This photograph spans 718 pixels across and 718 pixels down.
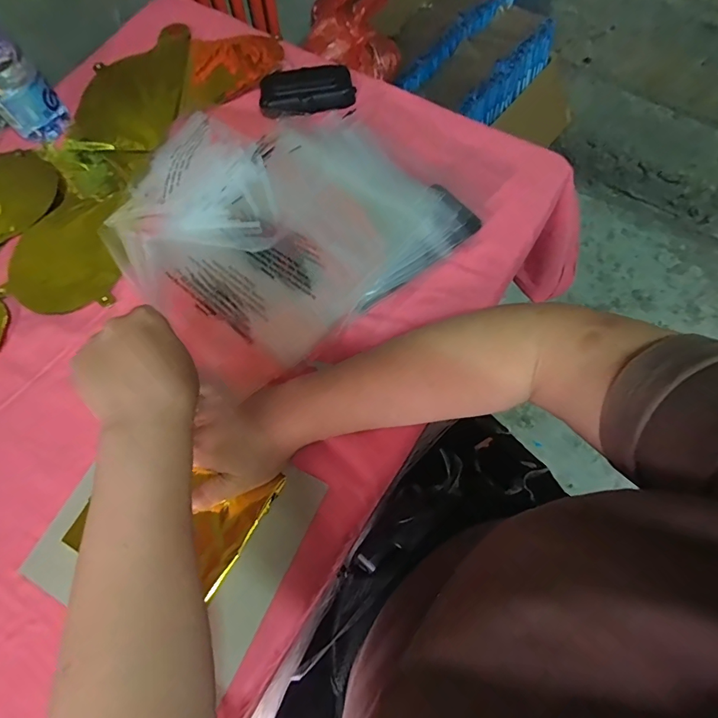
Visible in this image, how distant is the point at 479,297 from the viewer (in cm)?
39.4

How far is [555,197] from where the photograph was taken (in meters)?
0.442

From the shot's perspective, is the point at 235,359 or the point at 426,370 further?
the point at 235,359

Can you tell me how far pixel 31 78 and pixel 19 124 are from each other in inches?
1.96

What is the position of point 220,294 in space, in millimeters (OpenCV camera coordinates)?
(-130, -61, 396)

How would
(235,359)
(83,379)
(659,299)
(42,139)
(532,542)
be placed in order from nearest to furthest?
(532,542), (83,379), (235,359), (42,139), (659,299)

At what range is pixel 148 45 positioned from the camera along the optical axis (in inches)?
21.05

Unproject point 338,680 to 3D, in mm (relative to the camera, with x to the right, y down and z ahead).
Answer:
(-18, 286, 375)

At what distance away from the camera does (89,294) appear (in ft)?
1.402

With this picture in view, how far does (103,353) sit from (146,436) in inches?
2.66

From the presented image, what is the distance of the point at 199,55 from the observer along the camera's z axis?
0.509 metres

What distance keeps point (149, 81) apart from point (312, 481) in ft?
1.693

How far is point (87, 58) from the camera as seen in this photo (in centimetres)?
53.5

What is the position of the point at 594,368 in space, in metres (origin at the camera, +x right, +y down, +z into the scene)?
(0.146, 0.006, 0.262)

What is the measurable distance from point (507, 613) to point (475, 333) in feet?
0.559

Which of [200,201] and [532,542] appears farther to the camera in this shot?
[200,201]

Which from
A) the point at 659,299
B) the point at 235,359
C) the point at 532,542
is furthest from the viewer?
the point at 659,299

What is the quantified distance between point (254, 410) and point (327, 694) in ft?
0.900

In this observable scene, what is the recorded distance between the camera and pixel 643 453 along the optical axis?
23.4cm

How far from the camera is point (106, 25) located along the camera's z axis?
544 mm

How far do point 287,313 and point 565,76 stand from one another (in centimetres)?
145.4

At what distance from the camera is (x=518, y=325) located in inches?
11.52

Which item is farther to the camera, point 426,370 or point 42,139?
point 42,139
